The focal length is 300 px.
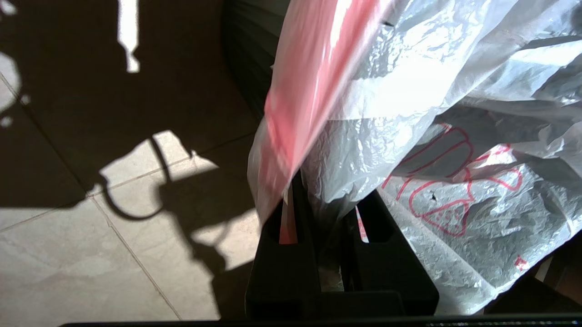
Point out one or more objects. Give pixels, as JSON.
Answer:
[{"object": "dark ribbed wall", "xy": [248, 54]}]

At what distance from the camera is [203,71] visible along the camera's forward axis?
0.315 meters

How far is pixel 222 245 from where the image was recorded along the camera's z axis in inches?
16.69

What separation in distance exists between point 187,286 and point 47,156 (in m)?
0.250

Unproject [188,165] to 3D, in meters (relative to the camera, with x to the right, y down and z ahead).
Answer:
(-0.122, -0.002, 0.352)

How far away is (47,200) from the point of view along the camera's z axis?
12.23 inches

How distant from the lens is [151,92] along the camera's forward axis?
0.999 feet

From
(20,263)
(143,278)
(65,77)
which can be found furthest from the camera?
(143,278)

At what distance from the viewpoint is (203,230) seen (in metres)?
0.400

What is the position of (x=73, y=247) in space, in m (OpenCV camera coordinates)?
(-0.253, 0.095, 0.343)

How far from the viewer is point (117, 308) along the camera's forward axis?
40.5 cm

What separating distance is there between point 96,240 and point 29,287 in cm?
9.2

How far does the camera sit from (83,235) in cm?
34.1

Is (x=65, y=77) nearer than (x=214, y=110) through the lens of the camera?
Yes

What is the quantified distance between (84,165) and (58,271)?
144 millimetres

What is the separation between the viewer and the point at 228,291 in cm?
47.2

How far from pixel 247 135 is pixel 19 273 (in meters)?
0.300

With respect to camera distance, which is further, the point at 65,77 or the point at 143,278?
the point at 143,278
